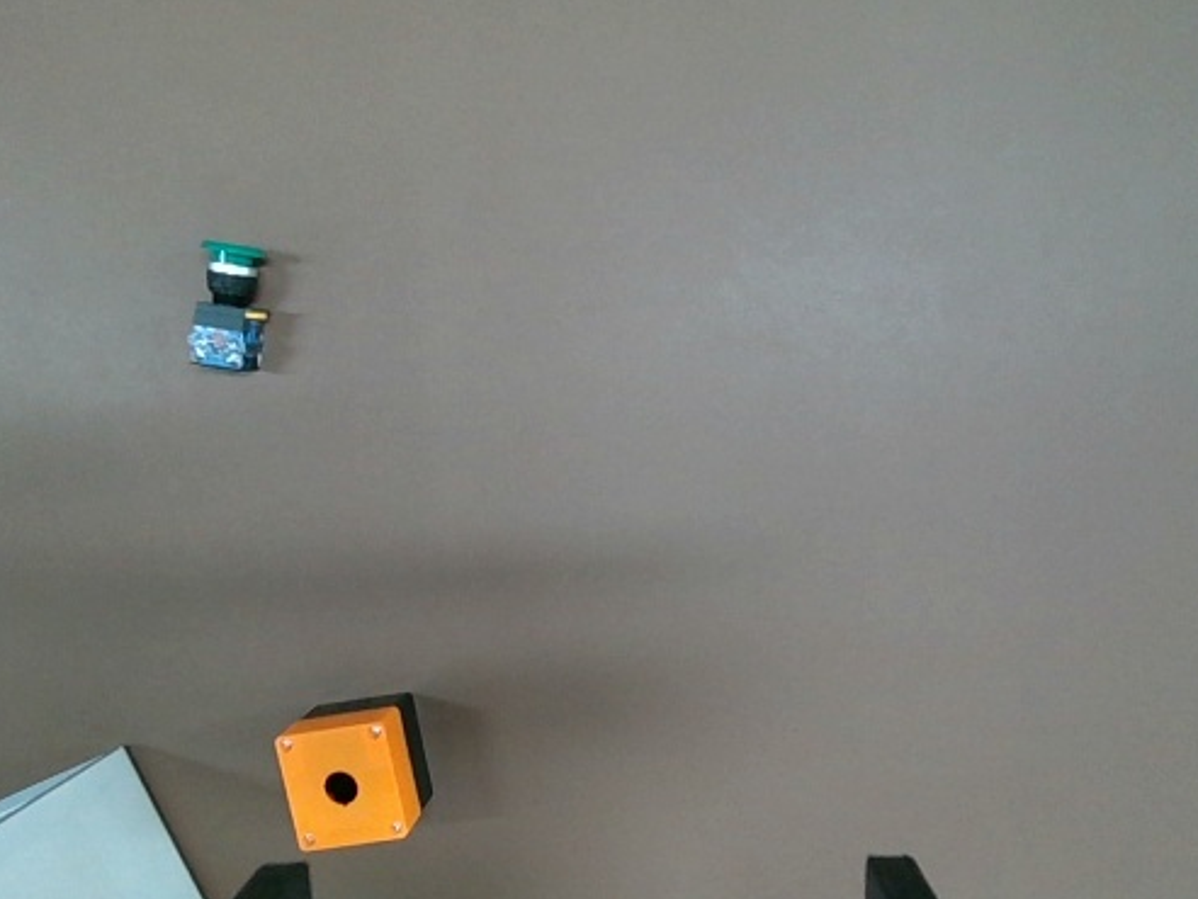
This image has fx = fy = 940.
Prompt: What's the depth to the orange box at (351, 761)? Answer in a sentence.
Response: The orange box at (351, 761) has a depth from the camera of 59 centimetres.

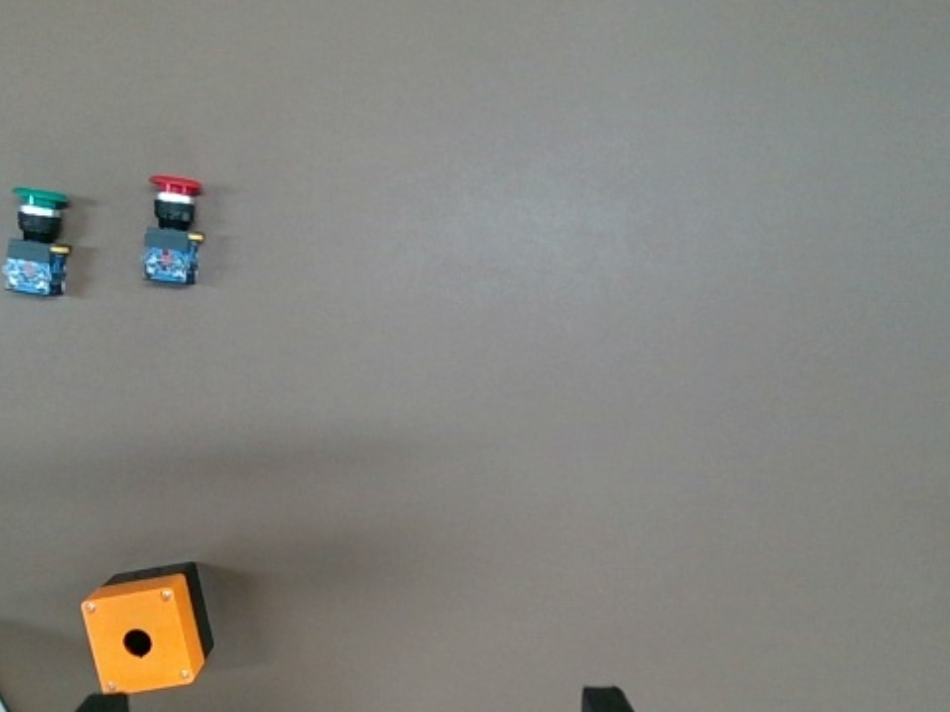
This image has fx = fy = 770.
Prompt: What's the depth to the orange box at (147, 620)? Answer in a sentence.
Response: The orange box at (147, 620) has a depth from the camera of 57 centimetres.

